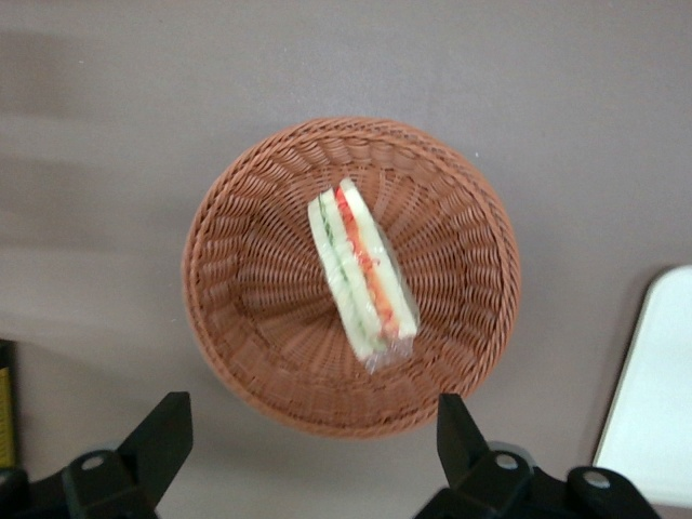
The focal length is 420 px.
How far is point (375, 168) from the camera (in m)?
0.377
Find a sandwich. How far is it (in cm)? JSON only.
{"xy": [360, 270], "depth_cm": 31.2}
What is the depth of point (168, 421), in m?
0.128
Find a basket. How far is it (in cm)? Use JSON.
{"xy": [250, 282], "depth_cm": 41.1}
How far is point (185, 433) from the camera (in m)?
0.144
